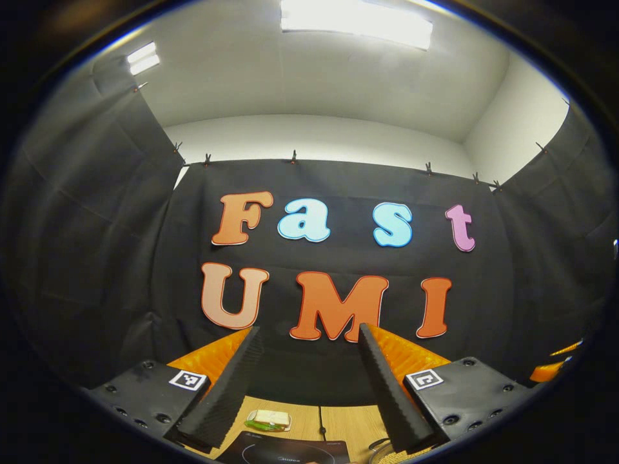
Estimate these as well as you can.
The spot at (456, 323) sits 0.634 m from the camera.
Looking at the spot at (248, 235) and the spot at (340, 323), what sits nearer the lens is the spot at (340, 323).
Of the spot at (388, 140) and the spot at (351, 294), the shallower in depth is the spot at (351, 294).
